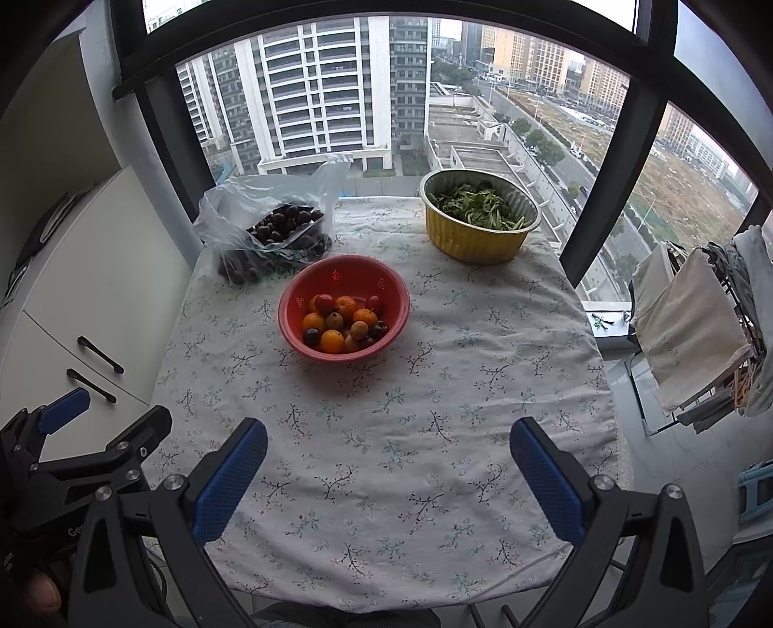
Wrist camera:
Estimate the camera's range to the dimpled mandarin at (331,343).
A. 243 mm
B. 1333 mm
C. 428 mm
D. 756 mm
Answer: C
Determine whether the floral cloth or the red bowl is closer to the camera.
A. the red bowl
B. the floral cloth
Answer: B
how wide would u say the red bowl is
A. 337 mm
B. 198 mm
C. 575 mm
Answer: B
